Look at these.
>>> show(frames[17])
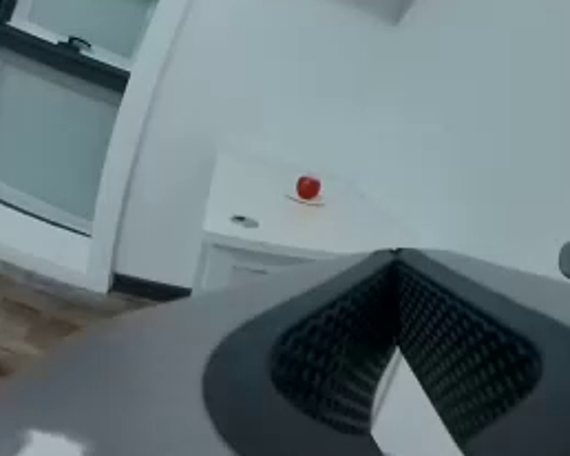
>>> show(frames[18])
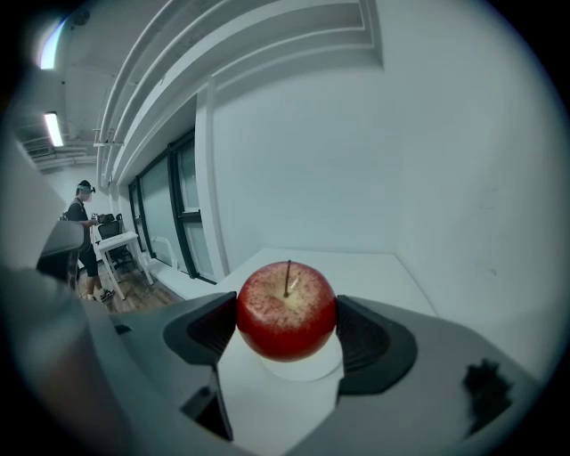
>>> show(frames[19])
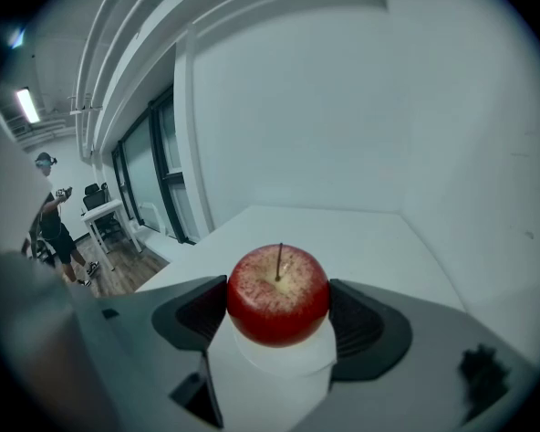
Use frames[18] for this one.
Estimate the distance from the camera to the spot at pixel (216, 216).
2.5 ft from the camera.
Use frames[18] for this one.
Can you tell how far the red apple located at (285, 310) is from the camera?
It's 0.2 ft away.
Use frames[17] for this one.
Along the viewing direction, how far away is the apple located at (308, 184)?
It's about 3.6 ft away.
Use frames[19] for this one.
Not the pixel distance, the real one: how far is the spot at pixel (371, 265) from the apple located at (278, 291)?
It comes to 0.9 ft.
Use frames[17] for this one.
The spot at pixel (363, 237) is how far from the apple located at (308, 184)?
Approximately 0.9 ft.
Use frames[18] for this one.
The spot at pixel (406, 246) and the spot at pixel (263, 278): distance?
Estimated: 1.8 ft.
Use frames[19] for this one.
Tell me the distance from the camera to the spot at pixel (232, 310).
Approximately 0.2 ft.
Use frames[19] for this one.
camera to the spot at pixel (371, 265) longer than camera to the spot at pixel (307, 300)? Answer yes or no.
yes
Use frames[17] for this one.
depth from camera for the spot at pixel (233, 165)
Approximately 4.3 ft.
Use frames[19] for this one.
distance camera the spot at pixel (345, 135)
I'd estimate 1.2 ft.
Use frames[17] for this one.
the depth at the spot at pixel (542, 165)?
About 2.0 ft.
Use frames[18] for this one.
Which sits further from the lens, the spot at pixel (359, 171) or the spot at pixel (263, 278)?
The spot at pixel (359, 171), it's more distant.
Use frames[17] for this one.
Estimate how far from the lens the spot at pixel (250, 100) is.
The depth is 4.6 ft.
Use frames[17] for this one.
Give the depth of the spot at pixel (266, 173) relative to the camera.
Estimated at 4.4 ft.
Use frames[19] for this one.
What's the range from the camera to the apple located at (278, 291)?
Close to 0.2 ft.
